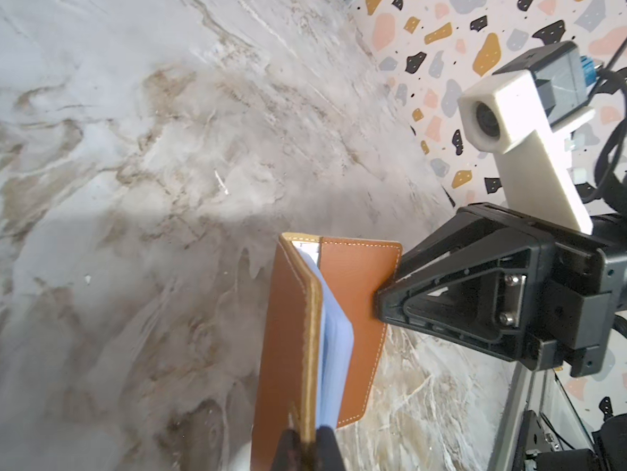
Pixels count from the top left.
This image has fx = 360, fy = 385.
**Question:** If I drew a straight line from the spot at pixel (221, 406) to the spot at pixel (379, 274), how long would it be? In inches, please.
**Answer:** About 4.1 inches.

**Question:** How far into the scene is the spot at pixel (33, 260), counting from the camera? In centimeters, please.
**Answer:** About 15.0 centimeters.

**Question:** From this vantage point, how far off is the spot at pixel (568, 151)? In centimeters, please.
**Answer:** About 19.4 centimeters.

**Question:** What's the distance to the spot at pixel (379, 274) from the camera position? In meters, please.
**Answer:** About 0.195 meters.

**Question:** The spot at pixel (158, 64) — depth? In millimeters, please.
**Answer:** About 256 millimeters.

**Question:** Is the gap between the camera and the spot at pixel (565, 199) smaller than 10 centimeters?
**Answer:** No.

